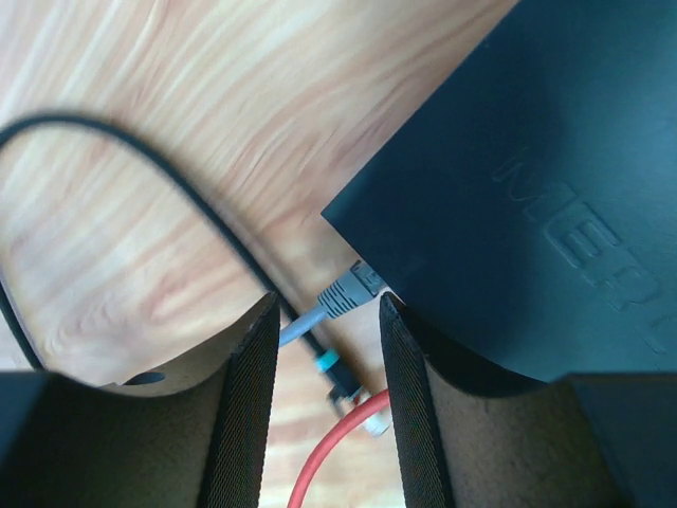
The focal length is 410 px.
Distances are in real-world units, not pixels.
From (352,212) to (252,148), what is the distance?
0.066m

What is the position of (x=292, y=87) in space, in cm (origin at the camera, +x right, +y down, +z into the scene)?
(-1.4, -5.6, 13.8)

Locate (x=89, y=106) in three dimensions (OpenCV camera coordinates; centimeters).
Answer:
(-11.2, -6.7, 18.6)

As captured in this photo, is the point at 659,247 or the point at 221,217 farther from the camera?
the point at 221,217

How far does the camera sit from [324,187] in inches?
5.87

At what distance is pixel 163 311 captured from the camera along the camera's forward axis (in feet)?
0.742

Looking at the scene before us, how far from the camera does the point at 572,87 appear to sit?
0.073 m

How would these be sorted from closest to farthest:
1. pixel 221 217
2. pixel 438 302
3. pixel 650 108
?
pixel 650 108 → pixel 438 302 → pixel 221 217

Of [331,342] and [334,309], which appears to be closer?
[334,309]

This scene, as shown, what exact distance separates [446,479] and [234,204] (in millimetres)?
132

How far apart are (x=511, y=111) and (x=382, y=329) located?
3.51 inches

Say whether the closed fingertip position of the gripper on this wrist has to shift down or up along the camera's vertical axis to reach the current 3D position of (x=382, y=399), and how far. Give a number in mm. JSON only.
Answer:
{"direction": "down", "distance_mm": 41}

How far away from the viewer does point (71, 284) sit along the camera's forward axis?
0.851ft

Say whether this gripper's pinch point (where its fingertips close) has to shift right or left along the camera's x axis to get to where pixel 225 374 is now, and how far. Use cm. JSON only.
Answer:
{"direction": "left", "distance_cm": 2.1}

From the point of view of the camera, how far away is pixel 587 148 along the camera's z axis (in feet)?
0.244

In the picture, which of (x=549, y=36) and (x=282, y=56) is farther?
(x=282, y=56)

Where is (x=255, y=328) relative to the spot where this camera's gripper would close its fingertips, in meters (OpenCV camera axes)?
(-0.020, 0.000, -0.038)

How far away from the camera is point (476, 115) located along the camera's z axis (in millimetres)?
84

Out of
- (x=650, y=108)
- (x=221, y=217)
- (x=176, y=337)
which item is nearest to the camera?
(x=650, y=108)

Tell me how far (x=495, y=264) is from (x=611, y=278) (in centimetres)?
2.2

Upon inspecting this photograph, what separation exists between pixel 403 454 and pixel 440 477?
1.65 inches

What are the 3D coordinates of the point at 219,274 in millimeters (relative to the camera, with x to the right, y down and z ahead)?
(-54, 11, 193)

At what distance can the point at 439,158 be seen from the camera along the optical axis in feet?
0.296

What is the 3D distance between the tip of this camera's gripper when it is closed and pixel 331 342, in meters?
0.035

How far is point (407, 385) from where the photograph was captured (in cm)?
10.6

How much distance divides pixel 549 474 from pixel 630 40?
6.9cm

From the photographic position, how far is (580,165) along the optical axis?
7.6 centimetres
